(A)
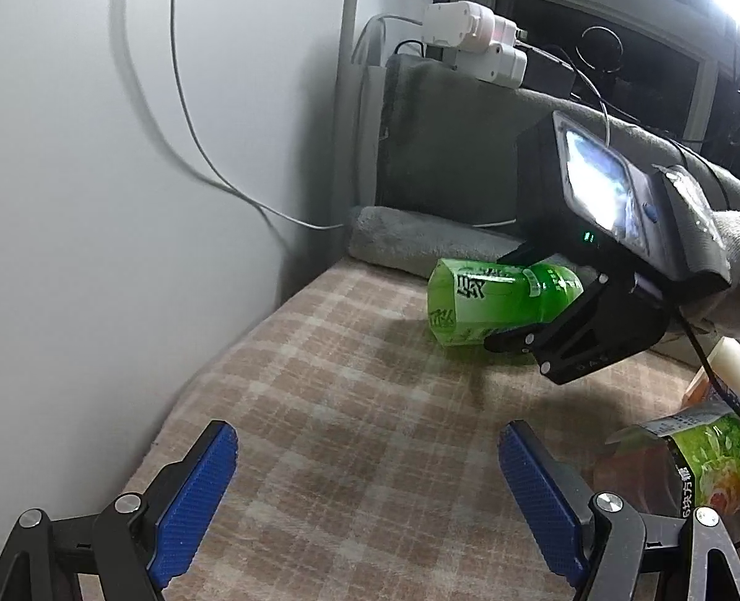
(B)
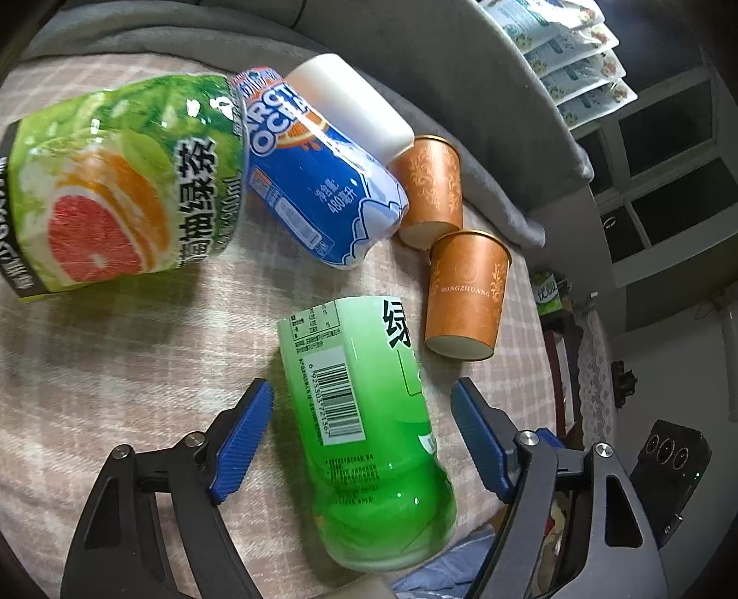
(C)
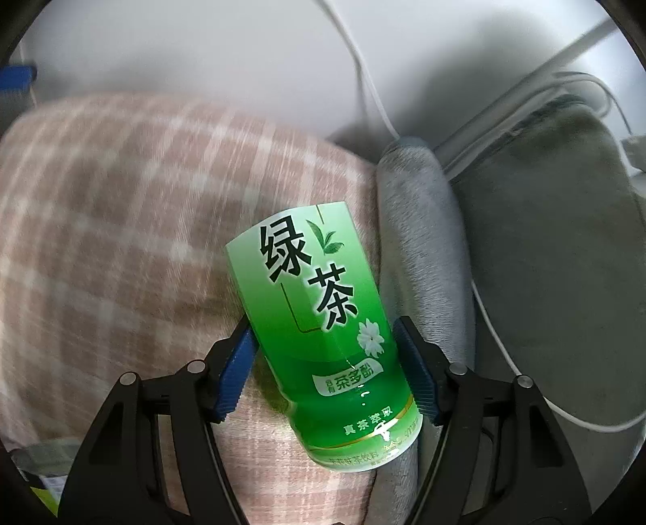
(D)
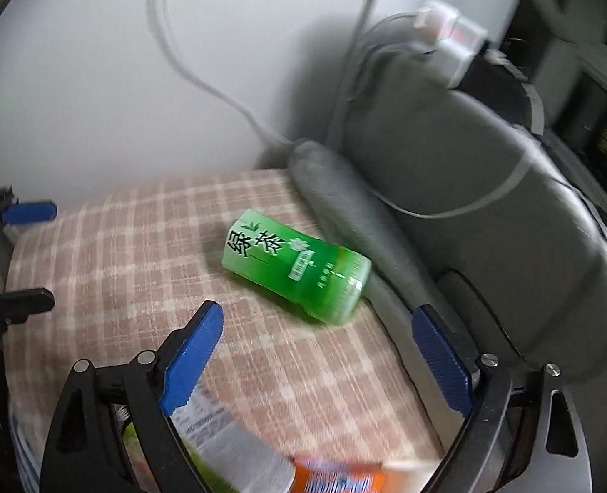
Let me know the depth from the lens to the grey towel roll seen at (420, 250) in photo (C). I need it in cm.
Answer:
14.6 cm
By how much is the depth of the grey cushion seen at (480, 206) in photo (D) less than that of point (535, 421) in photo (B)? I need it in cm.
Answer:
14.2 cm
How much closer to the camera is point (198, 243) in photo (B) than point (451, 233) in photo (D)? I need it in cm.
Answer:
11.5 cm
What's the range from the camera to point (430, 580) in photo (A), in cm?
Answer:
14.7 cm
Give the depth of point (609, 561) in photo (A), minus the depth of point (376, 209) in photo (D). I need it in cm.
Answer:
-21.7 cm
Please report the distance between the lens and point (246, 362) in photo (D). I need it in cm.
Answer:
19.6 cm
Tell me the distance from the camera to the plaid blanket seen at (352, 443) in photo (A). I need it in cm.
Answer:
21.4 cm
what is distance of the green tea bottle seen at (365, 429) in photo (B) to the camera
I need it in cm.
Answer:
9.5 cm
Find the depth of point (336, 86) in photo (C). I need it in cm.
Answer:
18.0 cm
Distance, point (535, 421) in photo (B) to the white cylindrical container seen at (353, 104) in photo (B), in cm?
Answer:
40.4 cm
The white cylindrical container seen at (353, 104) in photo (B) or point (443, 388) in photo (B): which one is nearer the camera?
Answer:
The white cylindrical container seen at (353, 104) in photo (B)
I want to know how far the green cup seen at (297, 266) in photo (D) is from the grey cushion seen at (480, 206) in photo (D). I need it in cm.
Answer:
15.5 cm
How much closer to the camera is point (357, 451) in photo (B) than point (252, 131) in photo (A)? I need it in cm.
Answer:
17.7 cm
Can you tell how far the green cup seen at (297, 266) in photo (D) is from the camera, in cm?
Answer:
19.5 cm
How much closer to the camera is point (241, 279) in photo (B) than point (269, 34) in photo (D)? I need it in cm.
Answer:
8.7 cm
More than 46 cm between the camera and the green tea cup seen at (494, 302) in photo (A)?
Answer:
No
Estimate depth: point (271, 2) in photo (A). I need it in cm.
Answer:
22.2 cm
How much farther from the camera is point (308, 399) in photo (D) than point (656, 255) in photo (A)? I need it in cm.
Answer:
4.4 cm
